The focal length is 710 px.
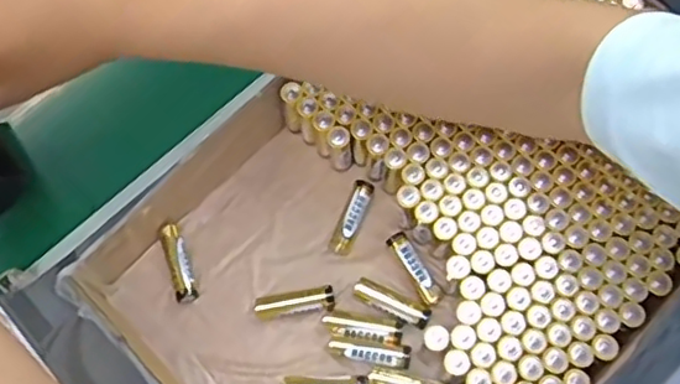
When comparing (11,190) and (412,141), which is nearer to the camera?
(412,141)

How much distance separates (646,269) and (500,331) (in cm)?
9.1

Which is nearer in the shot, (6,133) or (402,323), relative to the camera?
(402,323)

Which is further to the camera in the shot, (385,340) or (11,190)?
(11,190)

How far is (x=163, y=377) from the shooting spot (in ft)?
1.406

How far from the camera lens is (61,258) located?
464mm

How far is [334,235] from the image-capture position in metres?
0.458

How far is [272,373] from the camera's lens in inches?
16.90

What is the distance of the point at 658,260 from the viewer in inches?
15.70

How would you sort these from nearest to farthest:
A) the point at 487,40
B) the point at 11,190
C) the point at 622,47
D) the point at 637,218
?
the point at 622,47
the point at 487,40
the point at 637,218
the point at 11,190

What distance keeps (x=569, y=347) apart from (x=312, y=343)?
0.491 ft

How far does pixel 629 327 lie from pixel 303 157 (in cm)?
22.2

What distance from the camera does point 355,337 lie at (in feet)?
1.394

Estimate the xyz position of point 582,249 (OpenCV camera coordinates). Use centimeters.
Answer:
(13.8, 3.3, 40.3)

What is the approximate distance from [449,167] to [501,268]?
0.066 metres

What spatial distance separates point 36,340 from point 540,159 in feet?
1.082

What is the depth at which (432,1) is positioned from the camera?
0.366 m

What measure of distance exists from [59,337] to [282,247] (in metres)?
0.150

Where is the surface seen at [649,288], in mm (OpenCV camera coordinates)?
(172, 53, 394)

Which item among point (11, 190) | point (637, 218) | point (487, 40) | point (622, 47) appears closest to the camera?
point (622, 47)

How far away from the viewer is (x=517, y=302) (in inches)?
15.46

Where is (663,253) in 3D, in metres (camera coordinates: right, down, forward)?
(0.182, 0.034, 0.400)

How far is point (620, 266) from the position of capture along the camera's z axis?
1.306ft
